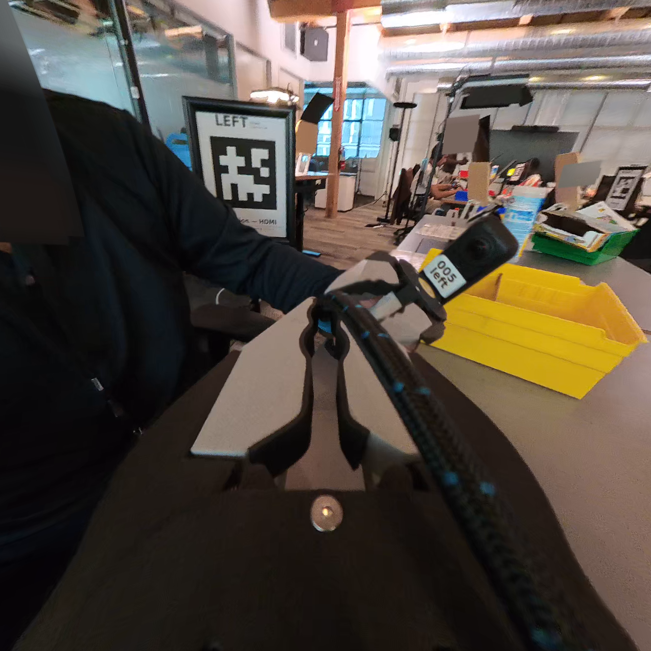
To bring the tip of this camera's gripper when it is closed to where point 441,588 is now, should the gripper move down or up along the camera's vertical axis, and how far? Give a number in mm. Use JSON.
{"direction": "down", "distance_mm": 54}

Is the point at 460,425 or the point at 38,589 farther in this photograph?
the point at 38,589

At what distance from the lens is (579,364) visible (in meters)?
0.330

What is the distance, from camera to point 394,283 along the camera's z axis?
23.3 centimetres

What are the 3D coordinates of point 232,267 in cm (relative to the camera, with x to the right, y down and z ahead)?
(-14.7, -9.2, 43.1)

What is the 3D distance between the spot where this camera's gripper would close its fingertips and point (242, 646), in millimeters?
130

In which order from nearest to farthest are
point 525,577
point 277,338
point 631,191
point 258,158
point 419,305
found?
point 525,577 → point 277,338 → point 419,305 → point 258,158 → point 631,191

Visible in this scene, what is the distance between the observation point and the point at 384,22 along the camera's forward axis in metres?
3.574

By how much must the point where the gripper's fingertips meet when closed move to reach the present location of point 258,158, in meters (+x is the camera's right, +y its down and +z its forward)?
(-0.160, -0.385, 0.501)

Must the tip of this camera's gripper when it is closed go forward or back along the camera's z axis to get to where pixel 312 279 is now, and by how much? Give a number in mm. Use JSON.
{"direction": "forward", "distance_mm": 262}

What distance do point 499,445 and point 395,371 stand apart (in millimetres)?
30

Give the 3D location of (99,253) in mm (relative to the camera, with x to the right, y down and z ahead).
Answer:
(-242, -77, 292)

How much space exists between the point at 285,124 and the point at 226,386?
72.7 cm

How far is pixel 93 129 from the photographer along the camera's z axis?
0.298 meters

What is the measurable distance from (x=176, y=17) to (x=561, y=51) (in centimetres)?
580.8

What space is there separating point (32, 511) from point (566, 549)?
0.420 metres

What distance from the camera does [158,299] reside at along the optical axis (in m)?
0.346

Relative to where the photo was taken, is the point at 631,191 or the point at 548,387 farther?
the point at 631,191

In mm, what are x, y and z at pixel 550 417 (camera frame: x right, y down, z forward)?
(267, 109, 323)

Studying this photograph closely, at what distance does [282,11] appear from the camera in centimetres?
424.6

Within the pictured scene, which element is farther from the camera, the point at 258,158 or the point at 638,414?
the point at 258,158

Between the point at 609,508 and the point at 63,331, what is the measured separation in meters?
0.525

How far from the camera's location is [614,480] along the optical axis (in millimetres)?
261

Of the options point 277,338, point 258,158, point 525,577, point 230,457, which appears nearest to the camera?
point 525,577

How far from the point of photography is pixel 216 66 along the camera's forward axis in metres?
3.979

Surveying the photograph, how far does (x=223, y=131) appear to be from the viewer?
0.624 metres

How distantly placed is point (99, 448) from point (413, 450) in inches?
14.39
